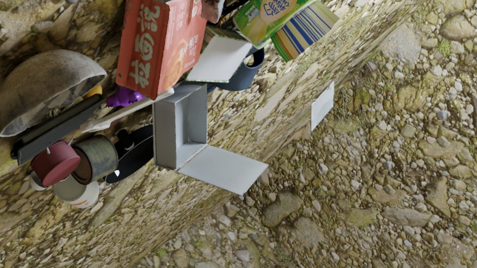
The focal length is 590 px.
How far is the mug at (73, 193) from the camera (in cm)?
135.6
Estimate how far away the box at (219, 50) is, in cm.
121.8
